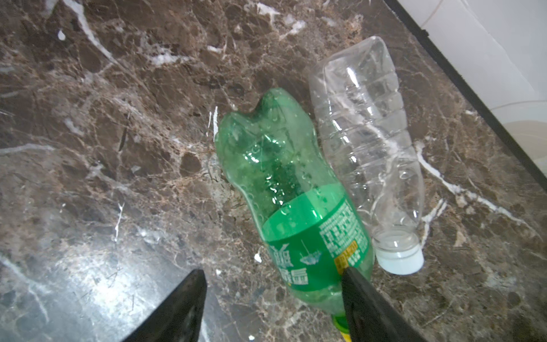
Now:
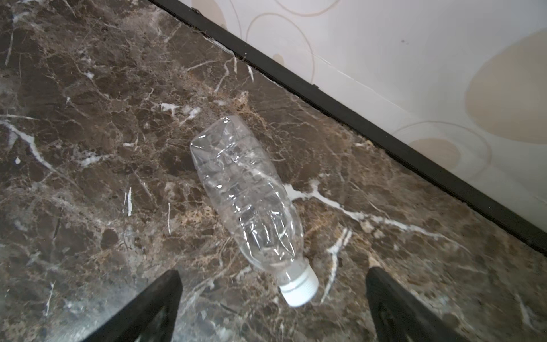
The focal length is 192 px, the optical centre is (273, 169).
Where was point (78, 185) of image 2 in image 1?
[149, 89]
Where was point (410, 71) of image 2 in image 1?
out of view
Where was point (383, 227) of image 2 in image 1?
[475, 204]
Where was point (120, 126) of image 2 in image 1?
[203, 20]
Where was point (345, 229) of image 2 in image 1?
[441, 200]
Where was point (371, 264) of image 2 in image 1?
[458, 238]
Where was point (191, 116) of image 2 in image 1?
[293, 31]
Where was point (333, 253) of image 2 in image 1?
[426, 222]
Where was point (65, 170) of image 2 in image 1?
[130, 64]
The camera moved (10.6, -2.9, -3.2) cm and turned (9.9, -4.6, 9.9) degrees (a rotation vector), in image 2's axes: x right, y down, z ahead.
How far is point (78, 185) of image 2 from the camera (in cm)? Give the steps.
Match in image 1: (149, 89)
Lens distortion: small
With the camera's turn undone = (149, 89) rotated by (-9.9, 4.6, -9.9) degrees = (167, 147)
Disparity in x = 167 - 78 = 89 px
Pixels from centre = 167 - 273 = -106 px
Depth = (focal length * move right - pixels from centre * move ahead) / disparity = (192 * 10.6 - (-106) * (-3.2)) / 89 = (2035.2 - 339.2) / 89 = 1696 / 89 = 19.1 cm
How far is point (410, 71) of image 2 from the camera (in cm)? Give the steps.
Match in image 1: out of view, so can't triangulate
Depth: about 18.2 cm
